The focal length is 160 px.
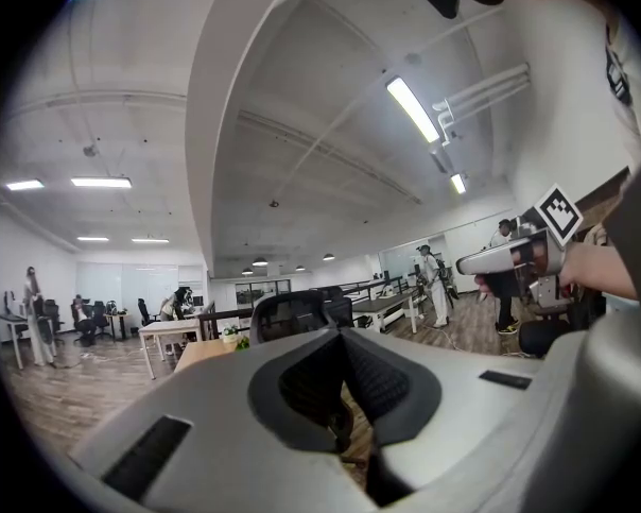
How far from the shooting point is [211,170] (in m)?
1.110

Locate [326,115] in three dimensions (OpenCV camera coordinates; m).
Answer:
(0.051, -1.978, 1.790)

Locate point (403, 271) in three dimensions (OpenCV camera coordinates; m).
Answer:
(3.174, 0.588, 5.639)

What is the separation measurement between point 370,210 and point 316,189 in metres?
2.394

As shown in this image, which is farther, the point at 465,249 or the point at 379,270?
the point at 379,270

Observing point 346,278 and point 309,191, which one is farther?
point 346,278

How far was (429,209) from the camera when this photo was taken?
4.691 m

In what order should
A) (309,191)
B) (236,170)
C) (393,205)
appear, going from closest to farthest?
(236,170)
(309,191)
(393,205)

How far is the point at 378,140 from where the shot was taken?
2.318 meters

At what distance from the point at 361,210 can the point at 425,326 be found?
4.007 meters

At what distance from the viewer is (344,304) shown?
1.830m

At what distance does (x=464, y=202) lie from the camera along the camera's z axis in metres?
3.830

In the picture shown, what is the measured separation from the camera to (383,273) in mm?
5779

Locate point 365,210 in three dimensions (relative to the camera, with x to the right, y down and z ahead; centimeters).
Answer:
(156.2, -159.5, 529.5)

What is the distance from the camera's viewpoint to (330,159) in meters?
2.845

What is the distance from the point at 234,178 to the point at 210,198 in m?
1.834

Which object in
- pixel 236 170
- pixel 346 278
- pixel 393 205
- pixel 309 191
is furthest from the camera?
pixel 346 278

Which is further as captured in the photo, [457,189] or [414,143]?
[457,189]

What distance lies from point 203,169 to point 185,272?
547.1 cm

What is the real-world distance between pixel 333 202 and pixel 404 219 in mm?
2850

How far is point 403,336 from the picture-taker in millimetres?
2586

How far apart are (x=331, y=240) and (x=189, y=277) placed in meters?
5.919

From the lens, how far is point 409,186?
3878mm
